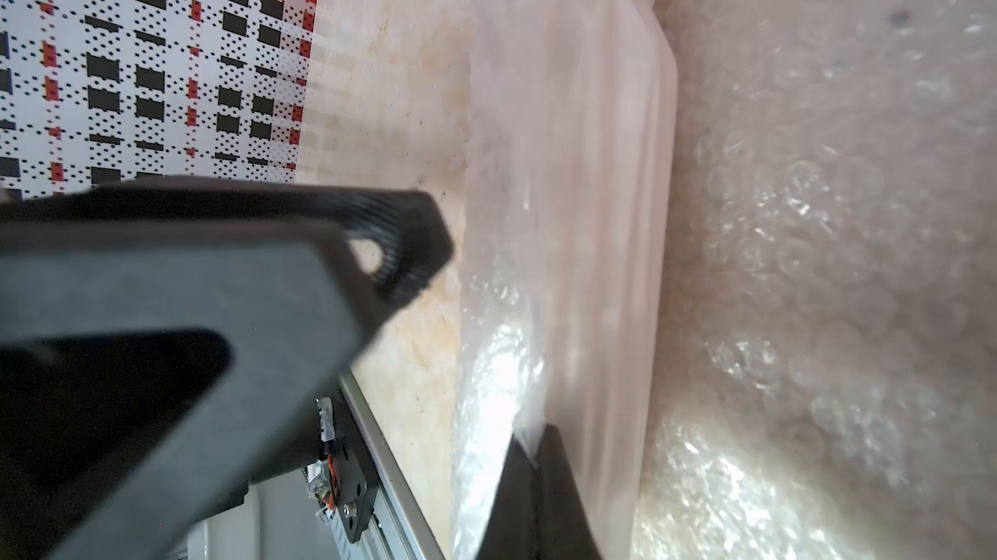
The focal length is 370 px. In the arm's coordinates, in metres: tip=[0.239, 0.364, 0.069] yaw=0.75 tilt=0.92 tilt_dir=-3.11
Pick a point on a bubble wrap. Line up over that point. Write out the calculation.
Bubble wrap: pixel (853, 445)
Spot straight below the gripper: (573, 441)
Offset right in the image: about 0.059 m
Offset up in the image: about 0.004 m
Image right, in the arm's axes = (cos(yaw), sin(yaw)) = (cos(0.75), sin(0.75)) = (0.732, 0.682)
Image up, in the arm's axes = (-sin(yaw), cos(yaw)) = (-0.682, 0.732)
Move = offset right * image right + offset up * image up = 0.059 * (0.732, 0.682) + 0.004 * (-0.682, 0.732) = (0.040, 0.043) m
Target = tip + move = (0.239, 0.364) + (0.040, 0.043) = (0.279, 0.407) m
Distance to move = sqrt(0.040^2 + 0.043^2) = 0.059 m
Lined up before the move (within 0.02 m)? 0.059 >= 0.02, so no
